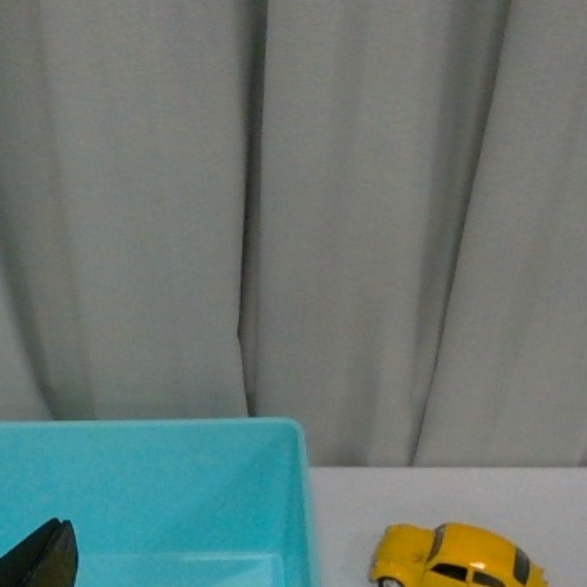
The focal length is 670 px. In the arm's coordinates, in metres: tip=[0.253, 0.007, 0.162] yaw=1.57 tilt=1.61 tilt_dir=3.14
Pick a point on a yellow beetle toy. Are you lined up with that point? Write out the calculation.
Yellow beetle toy: pixel (465, 572)
Spot straight below the gripper: below the image
Error right in the image ≈ 0.106 m
Error up in the image ≈ 0.212 m
Image right, in the arm's axes = (cos(yaw), sin(yaw)) = (cos(1.57), sin(1.57)) = (0.001, 1.000)
Image up, in the arm's axes = (-sin(yaw), cos(yaw)) = (-1.000, 0.001)
Move = error right × image right + error up × image up = 0.106 × (0.001, 1.000) + 0.212 × (-1.000, 0.001) = (-0.212, 0.106) m
Goal = tip + move = (0.253, 0.007) + (-0.212, 0.106) = (0.041, 0.113) m
Distance to move = √((-0.212)² + 0.106²) = 0.237 m
Lined up (within 0.02 m)? 0.237 ≥ 0.02, so no
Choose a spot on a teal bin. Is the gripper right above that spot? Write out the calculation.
Teal bin: pixel (306, 523)
Spot straight below the gripper: below the image
Error right in the image ≈ 0.010 m
Error up in the image ≈ 0.173 m
Image right, in the arm's axes = (cos(yaw), sin(yaw)) = (cos(1.57), sin(1.57)) = (0.001, 1.000)
Image up, in the arm's axes = (-sin(yaw), cos(yaw)) = (-1.000, 0.001)
Move = error right × image right + error up × image up = 0.010 × (0.001, 1.000) + 0.173 × (-1.000, 0.001) = (-0.173, 0.010) m
Goal = tip + move = (0.253, 0.007) + (-0.173, 0.010) = (0.080, 0.017) m
Distance to move = √((-0.173)² + 0.010²) = 0.173 m
Lined up (within 0.02 m)? 0.173 ≥ 0.02, so no
